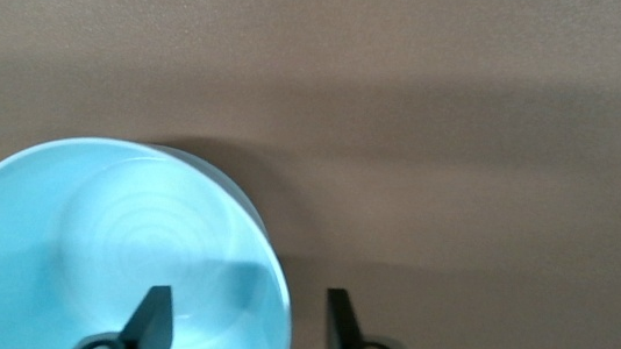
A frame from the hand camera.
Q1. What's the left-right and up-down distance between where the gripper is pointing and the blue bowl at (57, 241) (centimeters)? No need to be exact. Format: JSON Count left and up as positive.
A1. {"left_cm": 8, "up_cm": 2}

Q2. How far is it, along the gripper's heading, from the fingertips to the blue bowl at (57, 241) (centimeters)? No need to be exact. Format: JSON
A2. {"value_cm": 2}

